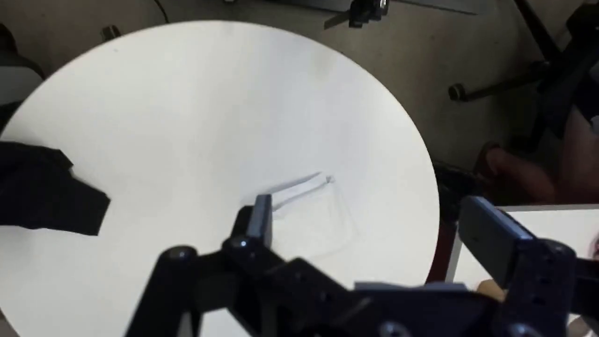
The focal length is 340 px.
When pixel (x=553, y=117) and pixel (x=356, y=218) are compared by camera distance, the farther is pixel (x=553, y=117).
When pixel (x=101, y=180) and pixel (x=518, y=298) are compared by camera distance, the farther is pixel (x=101, y=180).
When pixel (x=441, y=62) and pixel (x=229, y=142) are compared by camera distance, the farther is pixel (x=441, y=62).
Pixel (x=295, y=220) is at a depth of 69.9 cm.
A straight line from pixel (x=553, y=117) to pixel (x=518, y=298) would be 115.9 cm long.
